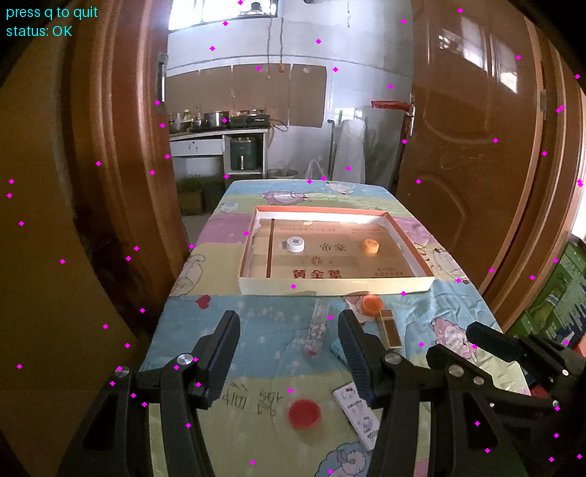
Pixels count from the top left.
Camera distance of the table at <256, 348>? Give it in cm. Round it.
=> 24 cm.
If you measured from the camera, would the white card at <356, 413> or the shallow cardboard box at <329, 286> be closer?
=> The white card.
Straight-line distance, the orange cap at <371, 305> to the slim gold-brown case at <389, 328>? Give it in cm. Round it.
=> 5 cm.
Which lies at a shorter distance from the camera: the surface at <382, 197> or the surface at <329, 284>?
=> The surface at <329, 284>.
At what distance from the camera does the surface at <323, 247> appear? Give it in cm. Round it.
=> 40 cm.
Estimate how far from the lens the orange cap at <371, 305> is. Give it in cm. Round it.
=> 29 cm.
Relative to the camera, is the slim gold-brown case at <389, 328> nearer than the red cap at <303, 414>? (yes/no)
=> No.
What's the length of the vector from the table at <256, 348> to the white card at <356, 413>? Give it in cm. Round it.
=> 13 cm.
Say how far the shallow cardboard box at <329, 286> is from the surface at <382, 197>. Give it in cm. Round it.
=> 48 cm.
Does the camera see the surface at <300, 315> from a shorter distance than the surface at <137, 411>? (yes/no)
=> No.
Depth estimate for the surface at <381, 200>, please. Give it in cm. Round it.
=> 64 cm.
